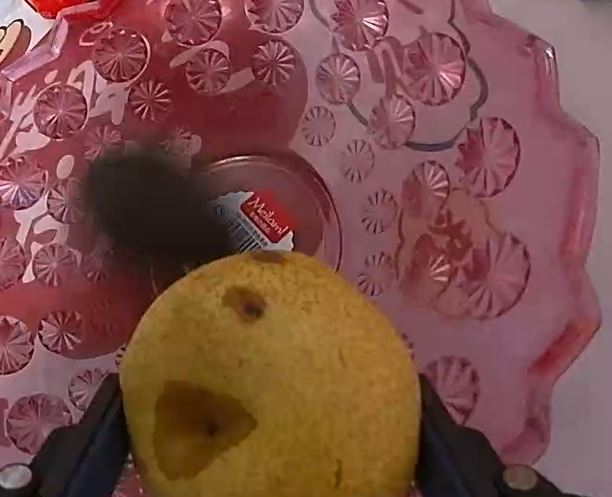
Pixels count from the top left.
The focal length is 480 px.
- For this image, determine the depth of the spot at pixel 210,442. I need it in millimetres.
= 82
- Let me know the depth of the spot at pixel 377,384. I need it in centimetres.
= 8.4
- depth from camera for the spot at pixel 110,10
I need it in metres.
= 0.211
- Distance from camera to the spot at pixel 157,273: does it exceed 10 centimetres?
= Yes
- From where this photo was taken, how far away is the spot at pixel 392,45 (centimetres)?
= 18.9
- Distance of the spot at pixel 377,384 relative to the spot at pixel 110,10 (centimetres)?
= 22.5
